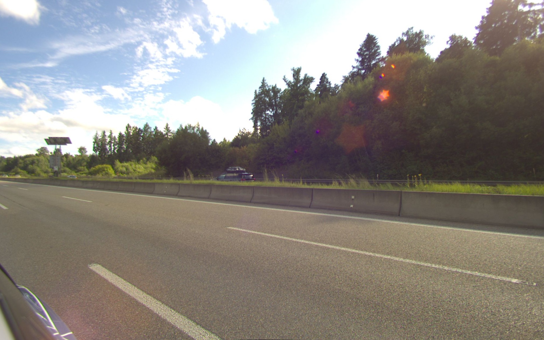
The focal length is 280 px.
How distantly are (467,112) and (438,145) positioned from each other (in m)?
5.01

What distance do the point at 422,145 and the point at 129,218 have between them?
30.7 m

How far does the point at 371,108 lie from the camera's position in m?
32.0

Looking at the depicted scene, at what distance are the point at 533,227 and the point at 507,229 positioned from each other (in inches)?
30.1

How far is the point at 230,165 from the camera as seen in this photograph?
5516cm

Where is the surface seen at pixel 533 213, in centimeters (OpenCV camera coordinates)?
(674, 110, 718)

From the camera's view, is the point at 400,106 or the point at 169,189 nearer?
the point at 169,189

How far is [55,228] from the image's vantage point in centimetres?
792

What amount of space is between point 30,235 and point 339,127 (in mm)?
31082

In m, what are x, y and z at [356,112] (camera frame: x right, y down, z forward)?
(10.34, -6.46, 33.17)

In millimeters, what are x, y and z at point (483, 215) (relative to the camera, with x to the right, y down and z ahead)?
(5985, 1247, 7833)

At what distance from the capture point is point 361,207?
10158mm

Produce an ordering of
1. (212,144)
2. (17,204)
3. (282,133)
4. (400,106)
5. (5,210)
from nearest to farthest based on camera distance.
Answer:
(5,210) → (17,204) → (400,106) → (282,133) → (212,144)

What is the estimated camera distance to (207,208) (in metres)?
12.1

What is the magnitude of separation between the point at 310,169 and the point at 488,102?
20745 mm

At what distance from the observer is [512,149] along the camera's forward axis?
24.7m

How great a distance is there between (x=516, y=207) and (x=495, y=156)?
23959 millimetres

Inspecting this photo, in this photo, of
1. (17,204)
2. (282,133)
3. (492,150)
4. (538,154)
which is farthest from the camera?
(282,133)

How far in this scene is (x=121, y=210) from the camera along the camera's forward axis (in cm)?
1185

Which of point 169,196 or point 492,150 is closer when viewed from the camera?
point 169,196

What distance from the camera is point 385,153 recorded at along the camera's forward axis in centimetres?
3074

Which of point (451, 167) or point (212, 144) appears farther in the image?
point (212, 144)

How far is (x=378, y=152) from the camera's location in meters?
30.7
